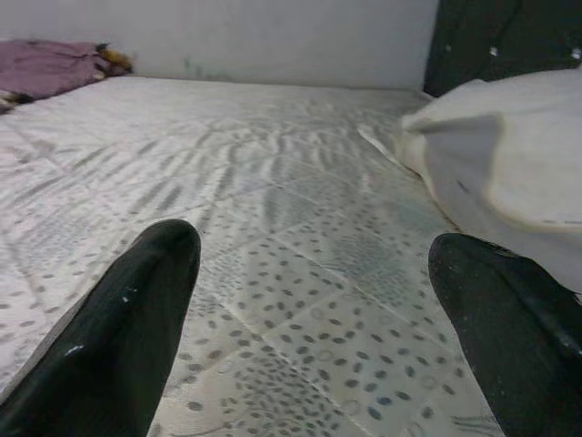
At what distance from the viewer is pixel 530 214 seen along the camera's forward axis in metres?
0.281

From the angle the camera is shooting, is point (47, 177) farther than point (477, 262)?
Yes

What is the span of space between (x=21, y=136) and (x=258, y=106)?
0.513 metres

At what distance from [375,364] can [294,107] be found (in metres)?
0.803

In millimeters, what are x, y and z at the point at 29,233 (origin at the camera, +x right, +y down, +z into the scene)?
(-253, 15, 353)

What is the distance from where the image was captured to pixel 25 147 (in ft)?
1.875

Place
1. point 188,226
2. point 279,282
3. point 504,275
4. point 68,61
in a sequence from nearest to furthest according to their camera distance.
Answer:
1. point 504,275
2. point 188,226
3. point 279,282
4. point 68,61

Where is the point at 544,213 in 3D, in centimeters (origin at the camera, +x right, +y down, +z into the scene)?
(18.2, -0.4, 26.9)

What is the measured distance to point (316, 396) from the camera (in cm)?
21.7

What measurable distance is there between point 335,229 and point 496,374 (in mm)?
325

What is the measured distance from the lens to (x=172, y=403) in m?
0.205

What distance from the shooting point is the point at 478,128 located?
38.8 cm

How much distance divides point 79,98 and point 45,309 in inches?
31.93

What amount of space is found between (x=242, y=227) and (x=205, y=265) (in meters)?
0.075

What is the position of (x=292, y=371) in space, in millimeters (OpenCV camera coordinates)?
(-1, 95, 230)

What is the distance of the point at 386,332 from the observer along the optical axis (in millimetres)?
267

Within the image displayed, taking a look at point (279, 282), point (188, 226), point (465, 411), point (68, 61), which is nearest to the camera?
point (188, 226)

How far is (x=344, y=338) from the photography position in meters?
0.259

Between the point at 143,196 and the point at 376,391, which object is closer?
the point at 376,391

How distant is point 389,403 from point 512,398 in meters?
0.165

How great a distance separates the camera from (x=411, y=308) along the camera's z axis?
0.293m

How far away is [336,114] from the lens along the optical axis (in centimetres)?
91.0

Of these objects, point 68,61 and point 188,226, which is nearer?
point 188,226
